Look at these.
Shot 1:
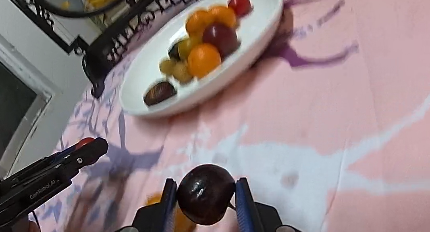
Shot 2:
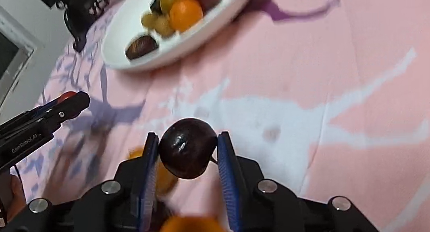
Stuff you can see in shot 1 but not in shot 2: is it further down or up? Up.
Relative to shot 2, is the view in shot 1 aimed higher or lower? Higher.
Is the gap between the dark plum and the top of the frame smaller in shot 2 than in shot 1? Yes.
